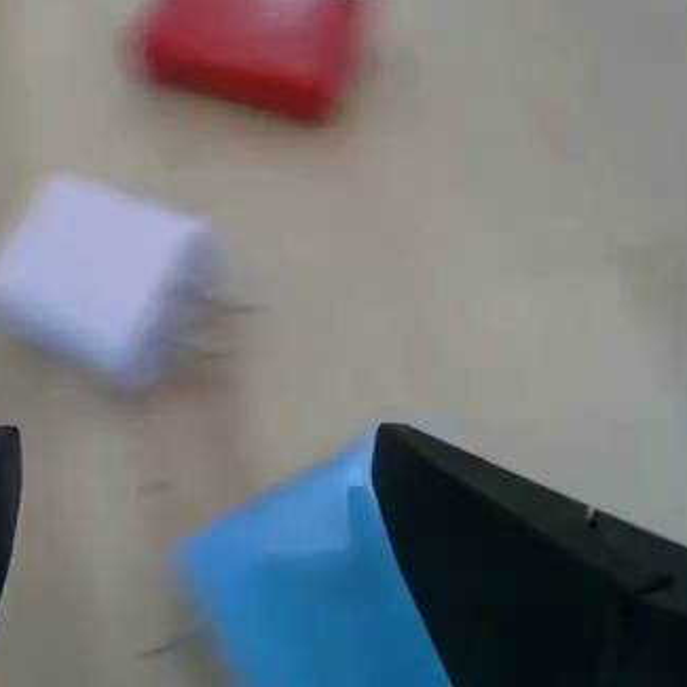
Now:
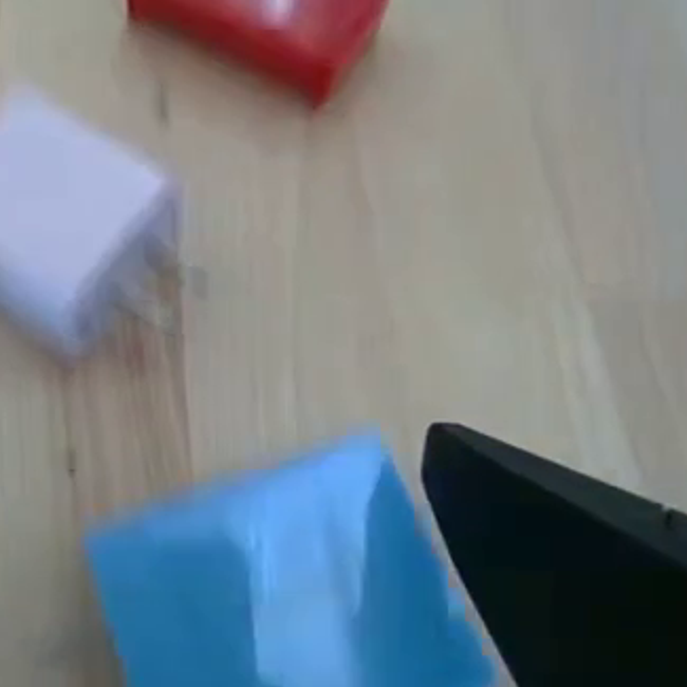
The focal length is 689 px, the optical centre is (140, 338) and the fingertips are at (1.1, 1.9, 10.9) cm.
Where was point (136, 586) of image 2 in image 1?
[225, 583]
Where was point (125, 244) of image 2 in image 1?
[165, 286]
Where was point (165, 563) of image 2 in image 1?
[247, 560]
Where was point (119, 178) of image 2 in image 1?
[151, 232]
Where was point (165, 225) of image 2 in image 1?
[198, 262]
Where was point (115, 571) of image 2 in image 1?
[205, 573]
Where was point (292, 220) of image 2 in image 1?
[313, 232]
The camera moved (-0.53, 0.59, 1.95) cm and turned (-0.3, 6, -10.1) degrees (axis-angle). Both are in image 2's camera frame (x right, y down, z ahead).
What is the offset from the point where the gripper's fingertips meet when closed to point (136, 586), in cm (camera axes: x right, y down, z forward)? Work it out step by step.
In image 1: (225, 583)
Lens distortion: small
Corrected for the turn = (225, 583) rotated by (0.3, -6, 10.1) degrees = (109, 583)
Parallax in x = 109 − 136 = -27 px
Pixels from centre = 109 − 140 = -31 px
Depth = (focal length × move right − pixels from centre × move ahead) ÷ parallax = (689 × (-0.53) − (-31) × 1.95) ÷ (-27) = (-365.17 − (-60.45)) ÷ (-27) = -304.72 ÷ (-27) = 11.3 cm
Right of the camera = (x − centre x) × depth ÷ focal length = (136 − 140) × 11.3 ÷ 689 = -0.1 cm
Down from the camera = (y − centre y) × depth ÷ focal length = (586 − 338) × 11.3 ÷ 689 = 4.1 cm
Offset = (right, down, depth) − fingertips = (-0.1, 4.1, 11.3) − (1.1, 1.9, 10.9) = (-1.2, 2.2, 0.4) cm
Between the fingers? no
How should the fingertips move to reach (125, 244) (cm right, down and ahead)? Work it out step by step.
In image 1: (165, 286)
Lens distortion: small
Corrected for the turn = (165, 286) rotated by (0.3, -6, 10.1) degrees = (102, 281)
Parallax in y = 281 − 244 = 37 px
Pixels from centre = 281 − 338 = -57 px
Depth = (focal length × move down − pixels from centre × move ahead) ÷ parallax = (689 × 0.59 − (-57) × 1.95) ÷ 37 = (406.51 − (-111.15)) ÷ 37 = 517.66 ÷ 37 = 14.0 cm
Right of the camera = (x − centre x) × depth ÷ focal length = (125 − 140) × 14.0 ÷ 689 = -0.3 cm
Down from the camera = (y − centre y) × depth ÷ focal length = (244 − 338) × 14.0 ÷ 689 = -1.9 cm
Offset = (right, down, depth) − fingertips = (-0.3, -1.9, 14.0) − (1.1, 1.9, 10.9) = (-1.4, -3.8, 3.1) cm
Between the fingers? no
